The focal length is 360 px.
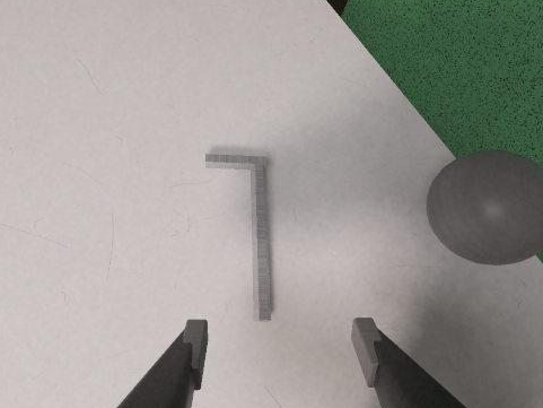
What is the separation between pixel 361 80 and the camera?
0.229 meters

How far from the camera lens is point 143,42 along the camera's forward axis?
20.7 centimetres

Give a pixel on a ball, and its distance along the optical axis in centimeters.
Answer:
[495, 207], 15.6 centimeters

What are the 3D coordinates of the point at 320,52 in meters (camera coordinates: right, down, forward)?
(0.032, -0.099, 0.230)

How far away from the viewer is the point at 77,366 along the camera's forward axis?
5.92 inches

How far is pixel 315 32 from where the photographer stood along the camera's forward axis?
23.5 cm

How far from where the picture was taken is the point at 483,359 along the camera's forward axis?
18.6 cm

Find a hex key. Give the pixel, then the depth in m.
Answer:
(256, 225), 0.177 m

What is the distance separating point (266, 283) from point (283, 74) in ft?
0.420

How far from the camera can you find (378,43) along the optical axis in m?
0.617

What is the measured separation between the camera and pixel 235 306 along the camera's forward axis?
0.170m

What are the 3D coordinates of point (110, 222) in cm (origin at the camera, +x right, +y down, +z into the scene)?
(-7.8, 0.8, 17.1)

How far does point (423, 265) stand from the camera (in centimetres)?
19.6
